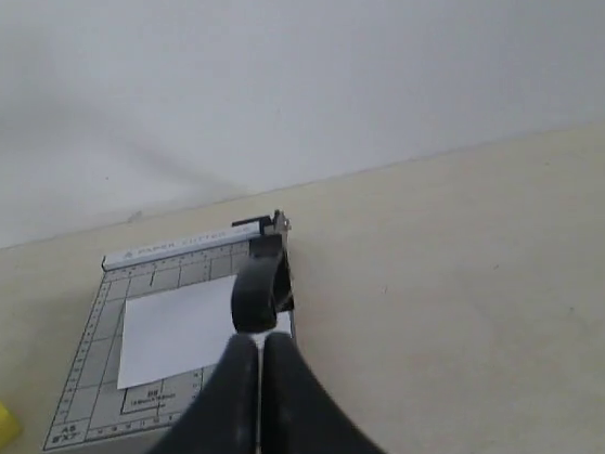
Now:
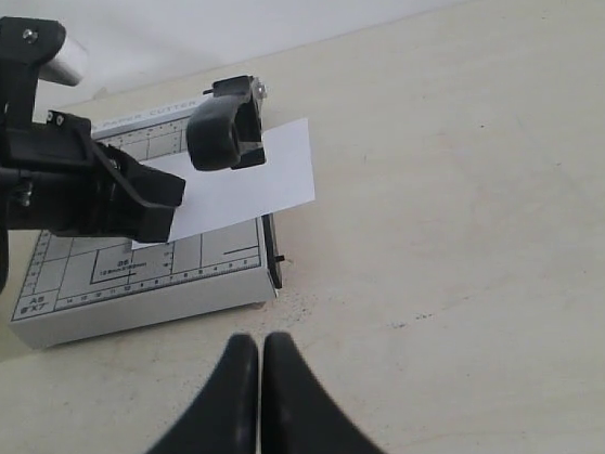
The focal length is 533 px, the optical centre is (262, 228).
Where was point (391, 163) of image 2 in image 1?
[410, 298]
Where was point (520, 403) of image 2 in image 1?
out of view
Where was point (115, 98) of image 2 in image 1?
[149, 221]
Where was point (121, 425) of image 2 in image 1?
out of view
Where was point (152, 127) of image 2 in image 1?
[184, 255]
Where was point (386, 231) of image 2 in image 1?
[407, 369]
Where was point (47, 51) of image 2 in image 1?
moved
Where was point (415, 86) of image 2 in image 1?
[431, 222]
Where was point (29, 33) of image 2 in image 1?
moved
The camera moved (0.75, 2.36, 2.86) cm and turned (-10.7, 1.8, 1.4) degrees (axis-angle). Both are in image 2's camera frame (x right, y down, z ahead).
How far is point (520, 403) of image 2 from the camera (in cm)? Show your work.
Match in image 1: out of view, so can't triangulate
Depth ≈ 27.4 cm
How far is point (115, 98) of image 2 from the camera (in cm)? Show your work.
Match in image 1: (149, 221)
Lens distortion: small
Without the rotation = (149, 221) rotated by (10.7, -1.8, -1.4) degrees = (128, 123)
Parallax in y = 123 - 98 = 25 px
Pixels from centre = 123 - 228 = -105 px
Depth = (focal length * move down - pixels from centre * move ahead) / parallax = (533 * 2.36 - (-105) * 2.86) / 25 = (1257.88 - (-300.3)) / 25 = 1558.18 / 25 = 62.3 cm
